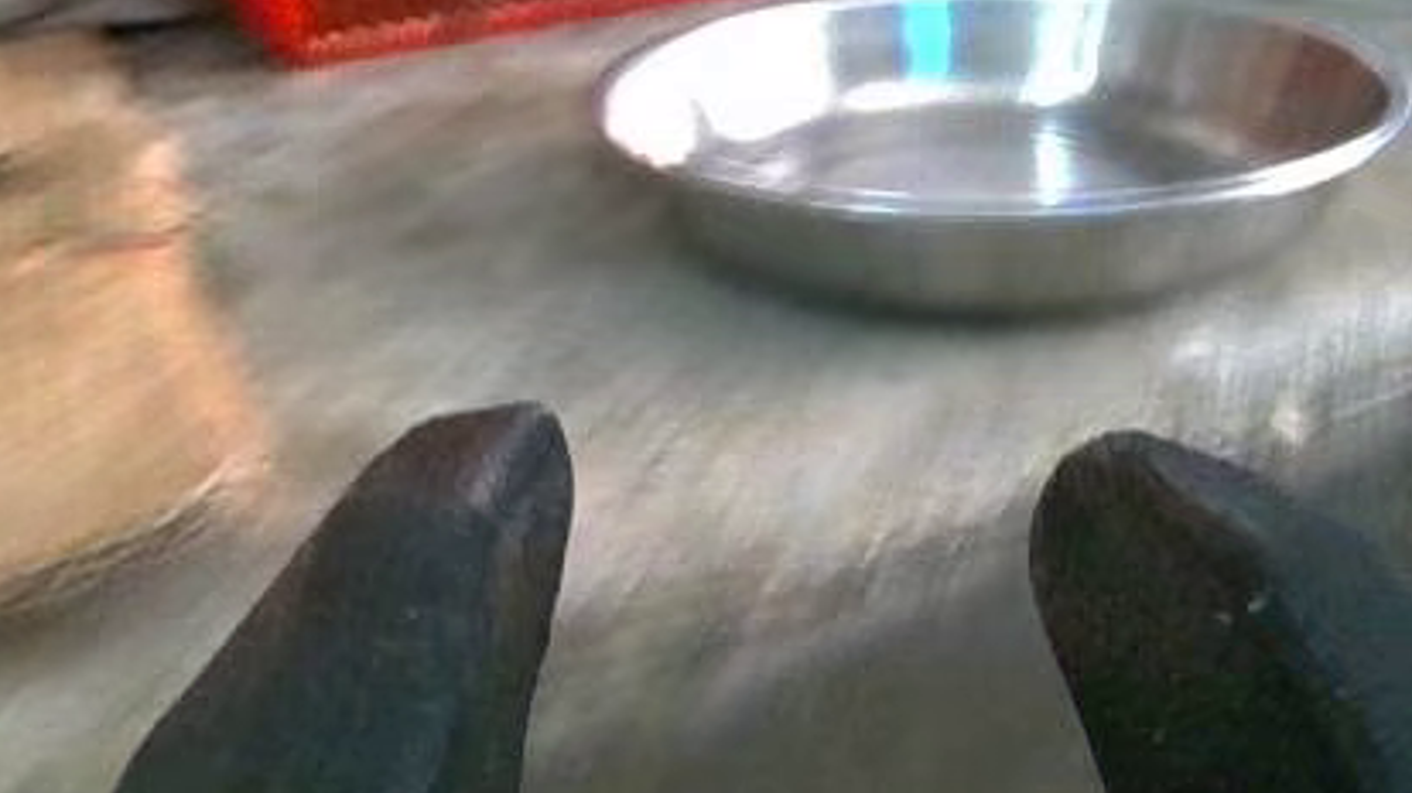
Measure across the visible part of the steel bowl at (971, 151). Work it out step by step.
Physical span ≈ 13.3 cm
Edges: (635, 161), (1390, 139)
Span in pixels = √((1390 − 635)² + (161 − 139)²) = 755 px
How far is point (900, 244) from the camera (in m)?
0.24
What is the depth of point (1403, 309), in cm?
24.4
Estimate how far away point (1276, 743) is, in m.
0.07
